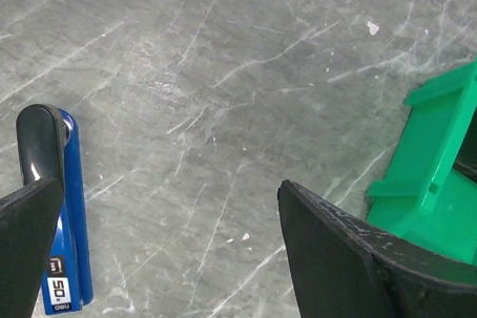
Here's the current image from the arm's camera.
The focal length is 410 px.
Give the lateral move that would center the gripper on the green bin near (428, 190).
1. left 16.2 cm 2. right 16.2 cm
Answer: 2.
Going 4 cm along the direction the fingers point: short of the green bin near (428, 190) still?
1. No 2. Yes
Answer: 2.
